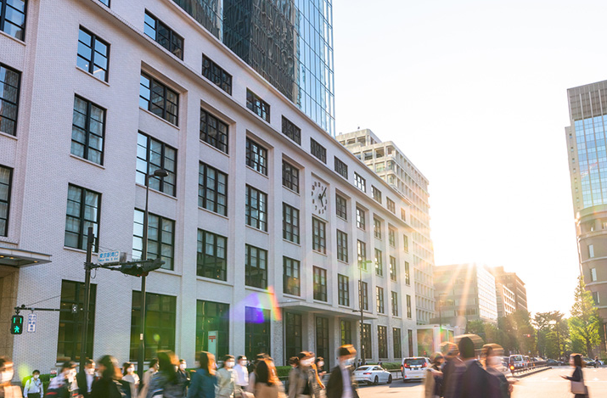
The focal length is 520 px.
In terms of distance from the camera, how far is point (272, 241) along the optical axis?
3831 cm

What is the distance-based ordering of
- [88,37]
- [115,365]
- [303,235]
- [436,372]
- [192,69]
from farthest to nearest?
[303,235] → [192,69] → [88,37] → [436,372] → [115,365]

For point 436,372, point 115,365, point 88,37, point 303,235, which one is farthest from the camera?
point 303,235

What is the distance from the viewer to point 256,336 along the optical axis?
34919 millimetres

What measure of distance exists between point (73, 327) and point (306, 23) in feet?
124

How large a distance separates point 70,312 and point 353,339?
30998mm

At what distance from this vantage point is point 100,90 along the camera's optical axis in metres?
27.3

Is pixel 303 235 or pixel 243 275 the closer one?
pixel 243 275

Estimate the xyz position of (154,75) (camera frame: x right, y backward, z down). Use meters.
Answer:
(-8.48, -31.59, -6.92)

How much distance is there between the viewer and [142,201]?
28.5 metres

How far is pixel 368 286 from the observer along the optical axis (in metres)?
53.7

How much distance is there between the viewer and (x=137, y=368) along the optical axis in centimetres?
2199

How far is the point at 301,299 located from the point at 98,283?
17037mm

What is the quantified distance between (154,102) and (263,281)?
14.0 meters

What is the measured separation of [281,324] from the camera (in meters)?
37.9

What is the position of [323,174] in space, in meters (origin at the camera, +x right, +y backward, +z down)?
(1.87, -47.21, -2.04)

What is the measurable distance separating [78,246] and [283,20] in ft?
98.5

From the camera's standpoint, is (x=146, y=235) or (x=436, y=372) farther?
(x=146, y=235)

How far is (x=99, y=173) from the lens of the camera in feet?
86.0

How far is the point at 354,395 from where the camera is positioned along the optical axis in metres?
9.44

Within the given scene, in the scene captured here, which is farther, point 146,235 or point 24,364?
point 146,235

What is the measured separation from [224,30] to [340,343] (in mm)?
27541

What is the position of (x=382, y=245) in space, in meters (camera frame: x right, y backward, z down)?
(9.30, -59.49, 5.59)
